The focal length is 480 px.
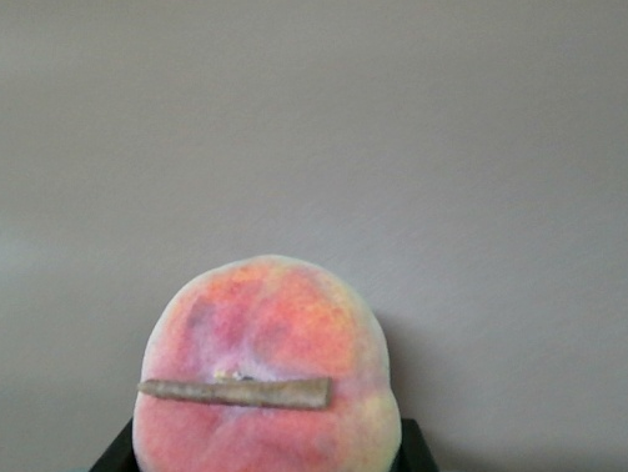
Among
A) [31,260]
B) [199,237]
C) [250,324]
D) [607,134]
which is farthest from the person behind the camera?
[31,260]

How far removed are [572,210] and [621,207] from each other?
0.017 metres

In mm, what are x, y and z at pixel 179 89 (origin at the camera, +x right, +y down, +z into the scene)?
(-69, -75, 251)

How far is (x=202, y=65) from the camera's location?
0.251 meters

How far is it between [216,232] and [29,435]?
0.423ft

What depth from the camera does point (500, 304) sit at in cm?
18.3

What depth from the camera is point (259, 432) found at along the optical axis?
0.120 metres

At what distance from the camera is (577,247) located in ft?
0.597

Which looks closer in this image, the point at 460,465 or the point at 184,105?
the point at 460,465

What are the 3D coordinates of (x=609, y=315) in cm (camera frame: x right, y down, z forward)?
(10.7, 2.9, 17.3)

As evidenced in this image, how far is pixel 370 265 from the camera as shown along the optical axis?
0.200 meters

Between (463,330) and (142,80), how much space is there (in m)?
0.204

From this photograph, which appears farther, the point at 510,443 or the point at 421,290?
the point at 421,290

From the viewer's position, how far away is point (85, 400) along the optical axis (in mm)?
215

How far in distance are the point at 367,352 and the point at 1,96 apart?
273 mm

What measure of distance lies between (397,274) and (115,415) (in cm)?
13.9

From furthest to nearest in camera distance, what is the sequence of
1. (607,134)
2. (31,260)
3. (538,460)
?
1. (31,260)
2. (607,134)
3. (538,460)

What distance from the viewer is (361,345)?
0.431 feet

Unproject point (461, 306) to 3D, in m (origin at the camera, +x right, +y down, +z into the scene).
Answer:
(0.057, 0.027, 0.186)

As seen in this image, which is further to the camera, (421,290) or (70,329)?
(70,329)

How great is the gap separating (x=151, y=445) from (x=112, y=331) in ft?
0.366

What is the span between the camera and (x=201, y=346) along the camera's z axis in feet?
0.428

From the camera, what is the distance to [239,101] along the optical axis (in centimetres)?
23.9
